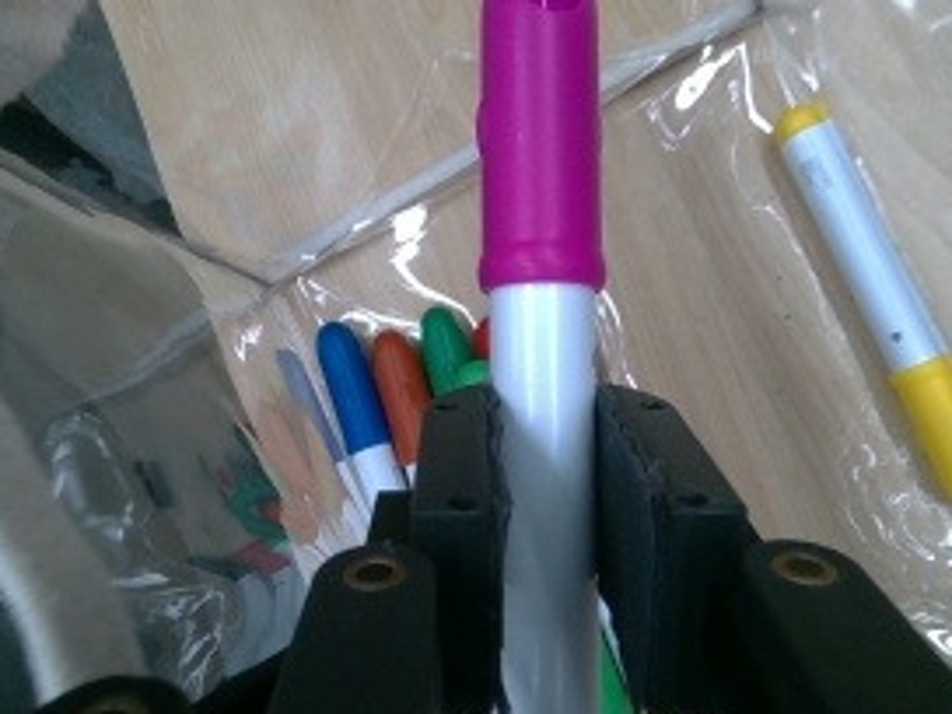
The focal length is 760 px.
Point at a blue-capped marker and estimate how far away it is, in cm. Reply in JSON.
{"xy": [341, 358], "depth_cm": 25.8}
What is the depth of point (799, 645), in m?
0.06
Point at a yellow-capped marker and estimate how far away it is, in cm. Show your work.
Pixel: (950, 425)
Edge pixels: (868, 320), (917, 295)
Apparent span = √((917 - 868)² + (320 - 295)²) = 55 px
Actual span ≈ 1.5 cm
Distance from the camera = focal length × actual span / apparent span = 760 × 1.5 / 55 = 20.7 cm
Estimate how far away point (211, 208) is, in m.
0.29
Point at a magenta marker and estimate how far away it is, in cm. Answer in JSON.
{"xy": [537, 127], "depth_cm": 9.7}
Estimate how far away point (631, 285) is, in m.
0.26
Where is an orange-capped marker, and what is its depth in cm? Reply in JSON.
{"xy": [400, 372], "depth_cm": 25.5}
